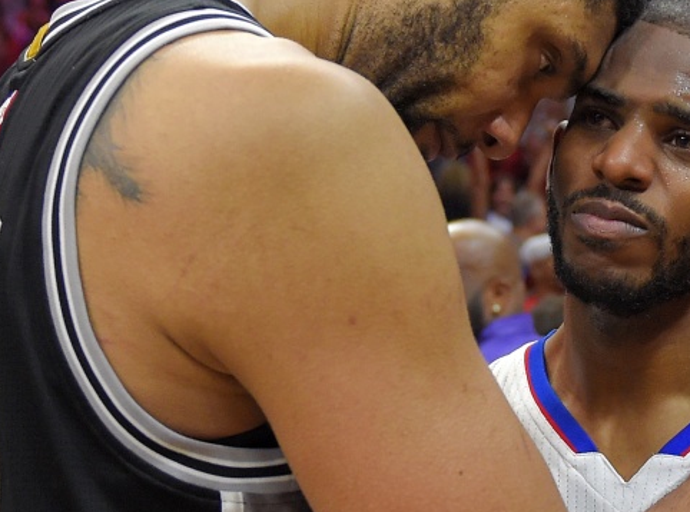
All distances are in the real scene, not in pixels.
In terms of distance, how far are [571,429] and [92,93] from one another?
909 mm

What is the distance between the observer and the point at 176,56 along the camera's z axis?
1299 mm

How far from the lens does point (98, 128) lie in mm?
1320

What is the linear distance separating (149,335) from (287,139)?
0.21 meters

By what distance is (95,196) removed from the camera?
4.27 feet

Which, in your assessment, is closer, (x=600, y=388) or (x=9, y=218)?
(x=9, y=218)

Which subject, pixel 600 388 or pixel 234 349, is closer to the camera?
pixel 234 349

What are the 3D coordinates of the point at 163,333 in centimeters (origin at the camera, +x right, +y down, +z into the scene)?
(-15, 7, 127)

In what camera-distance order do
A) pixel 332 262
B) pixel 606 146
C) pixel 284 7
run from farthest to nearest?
pixel 606 146, pixel 284 7, pixel 332 262

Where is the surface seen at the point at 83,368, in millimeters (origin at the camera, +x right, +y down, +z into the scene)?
(-221, 96, 1286)

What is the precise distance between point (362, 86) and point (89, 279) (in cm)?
29

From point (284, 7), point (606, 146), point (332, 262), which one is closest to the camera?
point (332, 262)

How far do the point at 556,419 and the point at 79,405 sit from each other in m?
0.88

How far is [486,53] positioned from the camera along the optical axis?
5.11 feet

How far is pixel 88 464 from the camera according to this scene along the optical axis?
4.28 ft

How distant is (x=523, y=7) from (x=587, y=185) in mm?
372

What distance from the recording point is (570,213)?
186 cm

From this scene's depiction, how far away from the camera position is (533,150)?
9650 millimetres

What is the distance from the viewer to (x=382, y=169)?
1222mm

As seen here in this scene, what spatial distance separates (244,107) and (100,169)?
0.16 m

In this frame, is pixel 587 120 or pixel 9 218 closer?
pixel 9 218

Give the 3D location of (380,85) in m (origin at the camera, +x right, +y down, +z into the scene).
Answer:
(0.04, -0.18, 1.57)

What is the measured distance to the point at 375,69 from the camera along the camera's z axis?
5.15 feet
